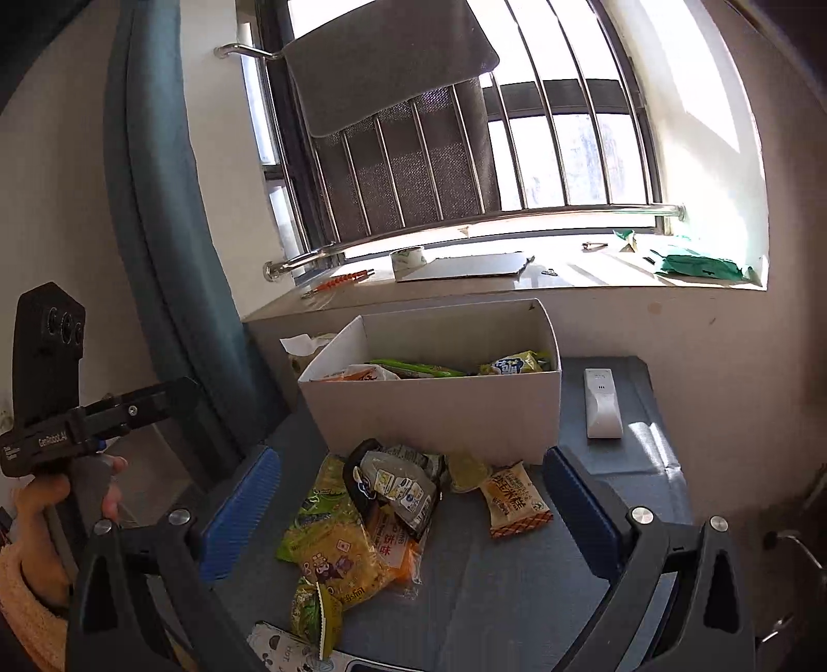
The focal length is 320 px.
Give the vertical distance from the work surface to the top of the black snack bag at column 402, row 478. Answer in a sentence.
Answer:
The top of the black snack bag at column 402, row 478 is 75 mm above the work surface.
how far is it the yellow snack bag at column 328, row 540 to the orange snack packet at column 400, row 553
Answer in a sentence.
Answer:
The 3D distance between the yellow snack bag at column 328, row 540 and the orange snack packet at column 400, row 553 comes to 65 mm.
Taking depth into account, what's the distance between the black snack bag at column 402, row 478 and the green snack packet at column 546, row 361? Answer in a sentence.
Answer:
The black snack bag at column 402, row 478 and the green snack packet at column 546, row 361 are 208 mm apart.
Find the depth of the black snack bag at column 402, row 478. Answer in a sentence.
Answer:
The z-distance from the camera to the black snack bag at column 402, row 478 is 278 mm.
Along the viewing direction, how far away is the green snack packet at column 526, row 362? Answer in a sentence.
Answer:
The image puts the green snack packet at column 526, row 362 at a depth of 334 mm.
